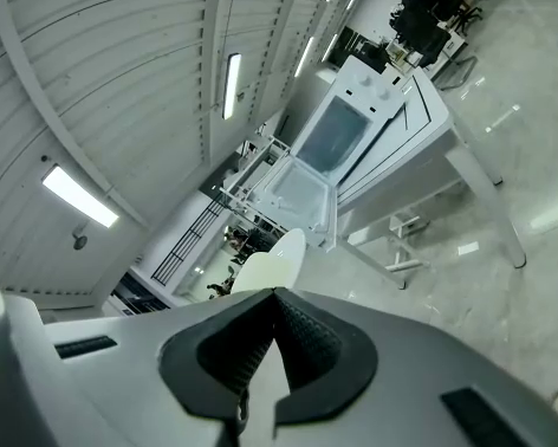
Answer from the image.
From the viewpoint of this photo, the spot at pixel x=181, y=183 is 3.43 m away.
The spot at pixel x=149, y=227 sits 3.01 m from the camera.
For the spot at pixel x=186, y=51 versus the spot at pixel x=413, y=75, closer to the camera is the spot at pixel x=413, y=75.
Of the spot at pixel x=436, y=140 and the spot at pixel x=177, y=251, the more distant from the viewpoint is the spot at pixel x=177, y=251.
